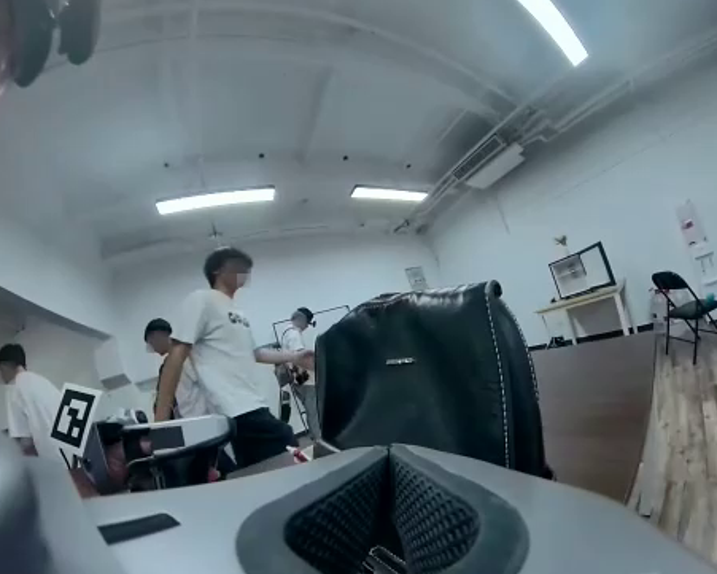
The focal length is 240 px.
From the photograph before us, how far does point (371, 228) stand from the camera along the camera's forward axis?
4952mm

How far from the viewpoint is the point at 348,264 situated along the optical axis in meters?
4.533

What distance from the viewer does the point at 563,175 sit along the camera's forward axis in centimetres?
274.0

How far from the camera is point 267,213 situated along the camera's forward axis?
12.326 feet

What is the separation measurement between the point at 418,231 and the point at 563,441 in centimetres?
565.3

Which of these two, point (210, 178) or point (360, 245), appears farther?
point (360, 245)

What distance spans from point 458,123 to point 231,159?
10.183ft

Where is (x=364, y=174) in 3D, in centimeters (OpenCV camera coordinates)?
(7.1, -177.6, 370.3)

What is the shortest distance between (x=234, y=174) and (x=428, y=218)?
3.901 m

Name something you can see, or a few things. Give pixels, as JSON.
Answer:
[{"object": "backpack", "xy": [428, 379]}]

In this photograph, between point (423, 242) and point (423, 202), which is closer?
point (423, 202)

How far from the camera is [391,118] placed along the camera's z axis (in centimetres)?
288.0

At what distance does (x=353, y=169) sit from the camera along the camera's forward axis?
354.4 cm

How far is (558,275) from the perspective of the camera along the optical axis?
8.063ft

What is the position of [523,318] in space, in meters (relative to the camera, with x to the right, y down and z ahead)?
(2.942, 0.496, 3.660)

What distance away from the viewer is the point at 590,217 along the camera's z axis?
248.9 centimetres

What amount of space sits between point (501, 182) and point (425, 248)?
222.1 cm

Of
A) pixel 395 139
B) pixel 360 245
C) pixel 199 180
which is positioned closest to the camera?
pixel 199 180
